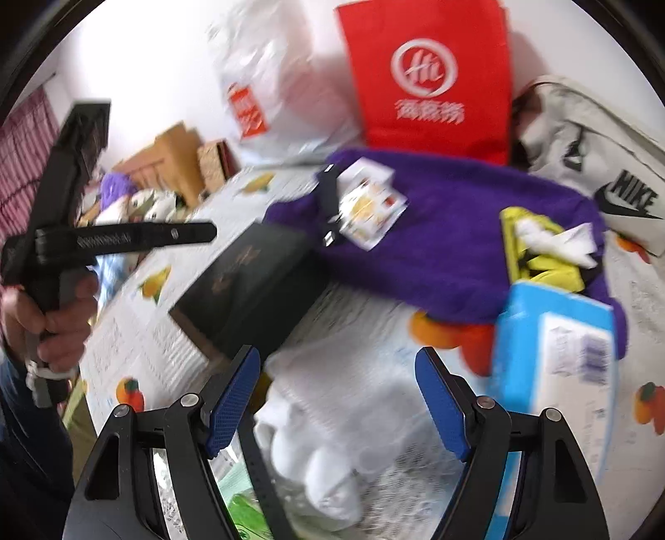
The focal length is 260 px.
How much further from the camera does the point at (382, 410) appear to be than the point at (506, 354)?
~4.2 cm.
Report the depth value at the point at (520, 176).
~24.4 cm.
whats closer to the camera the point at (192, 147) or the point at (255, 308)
The point at (255, 308).
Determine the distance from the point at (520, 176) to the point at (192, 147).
~97.1 cm.
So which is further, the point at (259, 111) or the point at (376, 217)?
The point at (259, 111).
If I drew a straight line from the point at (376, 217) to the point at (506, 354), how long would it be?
~17.9 cm.
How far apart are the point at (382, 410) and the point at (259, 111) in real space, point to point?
~41.8 cm.
